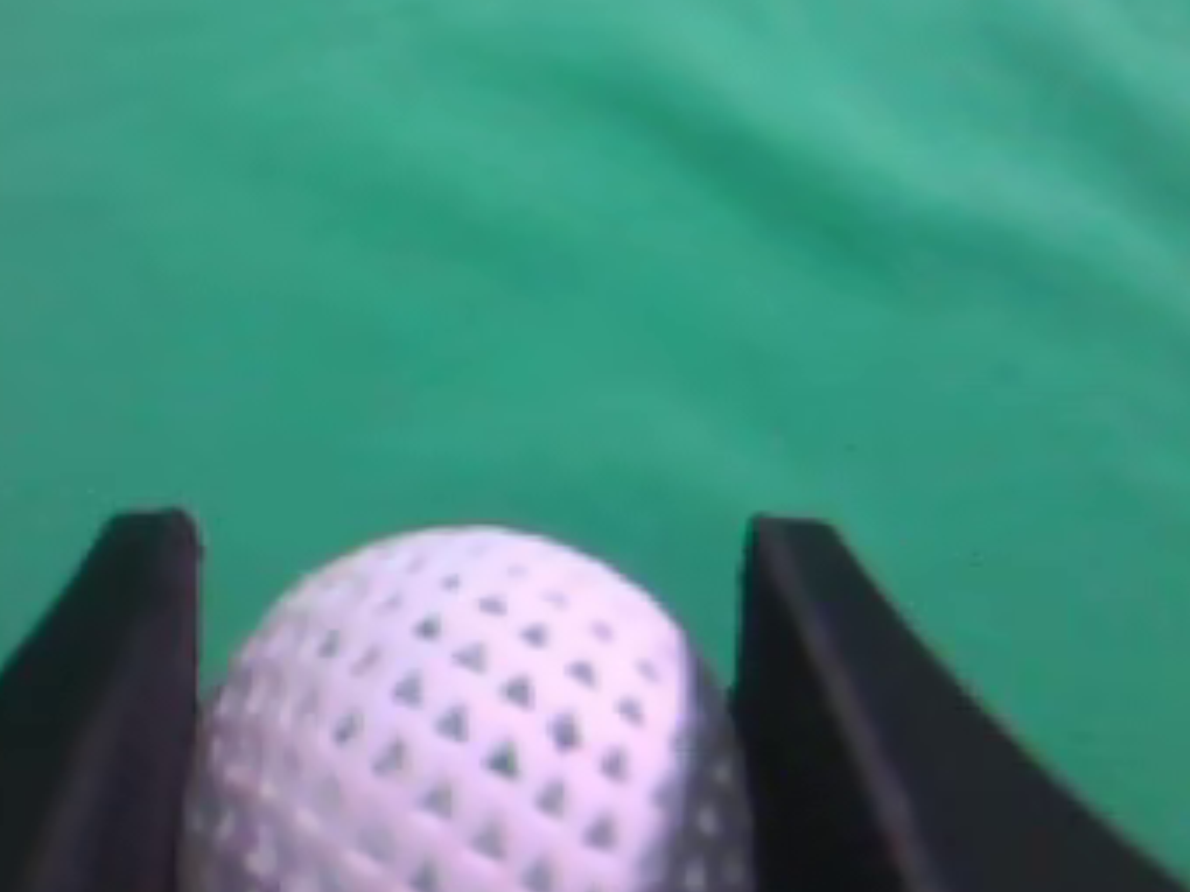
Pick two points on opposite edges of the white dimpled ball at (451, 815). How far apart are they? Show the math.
Actual span ≈ 3.3 cm
Opposite edges: (190, 815), (743, 815)
Span in the image = 743 − 190 = 553 px
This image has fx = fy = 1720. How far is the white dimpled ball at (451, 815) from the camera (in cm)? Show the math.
Depth = focal length × actual span / span in the image = 1720 × 3.3 / 553 = 10.3 cm
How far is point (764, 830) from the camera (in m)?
0.104
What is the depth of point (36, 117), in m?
0.289
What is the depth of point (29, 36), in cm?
29.1
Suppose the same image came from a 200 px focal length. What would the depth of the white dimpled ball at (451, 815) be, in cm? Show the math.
Depth = focal length × actual span / span in the image = 200 × 3.3 / 553 = 1.2 cm
